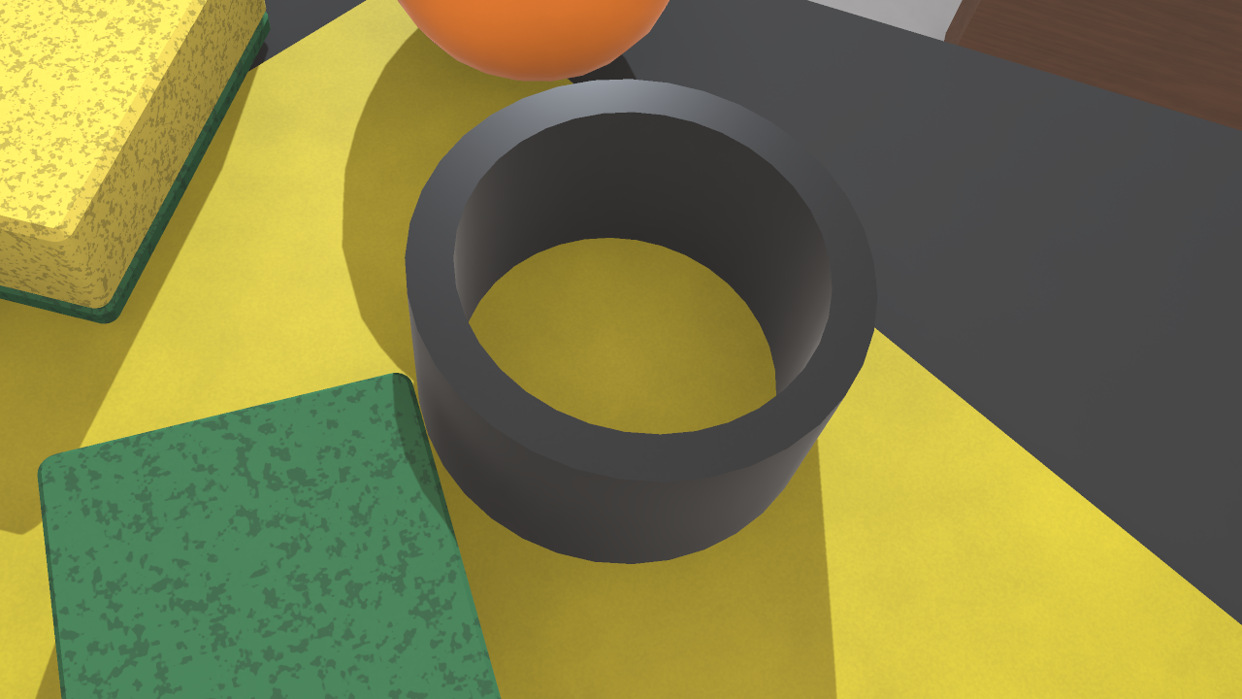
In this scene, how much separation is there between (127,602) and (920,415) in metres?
0.176

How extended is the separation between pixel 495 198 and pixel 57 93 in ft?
0.318

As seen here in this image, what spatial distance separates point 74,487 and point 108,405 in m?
0.049

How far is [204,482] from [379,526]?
33mm

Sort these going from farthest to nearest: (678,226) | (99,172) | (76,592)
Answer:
(678,226) → (99,172) → (76,592)

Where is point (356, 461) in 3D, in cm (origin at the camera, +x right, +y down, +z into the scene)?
(-5.0, 2.1, 20.7)

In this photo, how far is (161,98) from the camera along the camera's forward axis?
0.247m

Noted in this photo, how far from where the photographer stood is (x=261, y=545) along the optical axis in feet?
0.646

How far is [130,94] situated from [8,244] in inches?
1.61

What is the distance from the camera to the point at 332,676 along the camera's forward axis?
0.616 ft

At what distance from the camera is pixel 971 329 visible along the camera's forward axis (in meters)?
0.281

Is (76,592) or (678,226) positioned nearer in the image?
(76,592)

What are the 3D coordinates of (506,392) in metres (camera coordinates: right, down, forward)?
(-0.021, 0.008, 0.202)

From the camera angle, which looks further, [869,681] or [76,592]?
[869,681]

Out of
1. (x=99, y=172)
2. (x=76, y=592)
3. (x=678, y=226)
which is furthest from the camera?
(x=678, y=226)

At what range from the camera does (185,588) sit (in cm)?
19.2

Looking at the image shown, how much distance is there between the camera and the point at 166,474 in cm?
20.1

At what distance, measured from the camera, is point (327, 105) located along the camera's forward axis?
0.289 metres

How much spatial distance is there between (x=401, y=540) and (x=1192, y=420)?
0.652 feet

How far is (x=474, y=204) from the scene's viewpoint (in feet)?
0.748

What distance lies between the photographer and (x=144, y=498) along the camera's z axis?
199 millimetres

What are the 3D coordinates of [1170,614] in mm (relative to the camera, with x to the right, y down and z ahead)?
(124, 60, 247)
